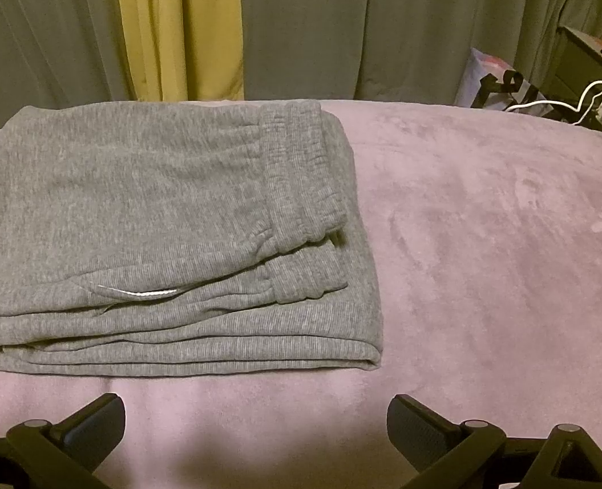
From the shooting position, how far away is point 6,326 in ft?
0.79

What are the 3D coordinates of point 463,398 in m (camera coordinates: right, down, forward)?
(0.124, 0.110, 0.286)

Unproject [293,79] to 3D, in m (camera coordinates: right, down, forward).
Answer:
(-0.013, -0.481, 1.181)

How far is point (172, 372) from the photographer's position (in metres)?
0.28

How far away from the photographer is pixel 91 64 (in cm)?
100.6

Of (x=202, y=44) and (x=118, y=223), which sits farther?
(x=202, y=44)

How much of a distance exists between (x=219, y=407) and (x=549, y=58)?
1584 millimetres

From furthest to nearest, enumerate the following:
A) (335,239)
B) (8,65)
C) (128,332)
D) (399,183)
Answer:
(8,65), (399,183), (335,239), (128,332)

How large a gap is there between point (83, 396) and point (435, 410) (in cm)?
25.7

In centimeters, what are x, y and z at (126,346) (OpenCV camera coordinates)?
(-11.8, 6.8, 26.8)

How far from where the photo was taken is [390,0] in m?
1.03

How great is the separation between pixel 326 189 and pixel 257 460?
0.19 metres

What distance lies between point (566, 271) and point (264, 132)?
322 millimetres

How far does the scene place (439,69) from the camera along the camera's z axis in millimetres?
1214

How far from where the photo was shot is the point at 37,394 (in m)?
0.26

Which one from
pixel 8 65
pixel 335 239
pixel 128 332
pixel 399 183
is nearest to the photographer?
pixel 128 332

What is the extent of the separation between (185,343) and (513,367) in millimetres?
255

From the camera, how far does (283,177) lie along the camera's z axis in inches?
12.44

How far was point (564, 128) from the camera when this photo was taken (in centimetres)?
58.6

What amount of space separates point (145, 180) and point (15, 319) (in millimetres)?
157

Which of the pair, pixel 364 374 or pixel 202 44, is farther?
pixel 202 44

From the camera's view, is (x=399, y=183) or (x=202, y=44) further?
(x=202, y=44)

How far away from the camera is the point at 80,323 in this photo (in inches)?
9.96
